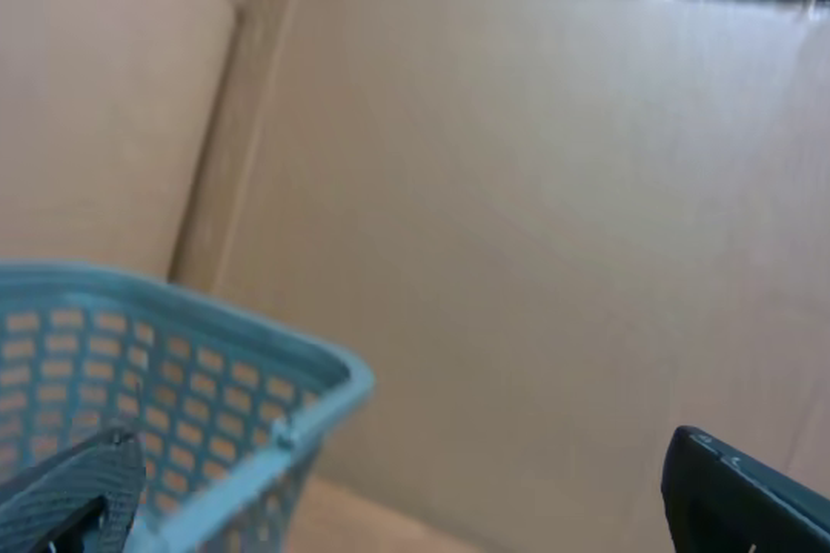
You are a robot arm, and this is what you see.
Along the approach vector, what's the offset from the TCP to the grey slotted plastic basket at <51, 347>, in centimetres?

27.5 centimetres

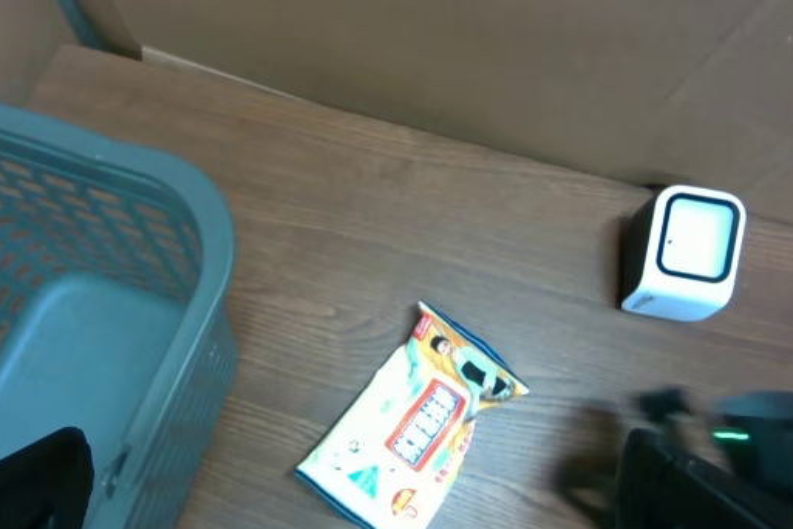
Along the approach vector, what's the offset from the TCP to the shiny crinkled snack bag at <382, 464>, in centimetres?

27.6 centimetres

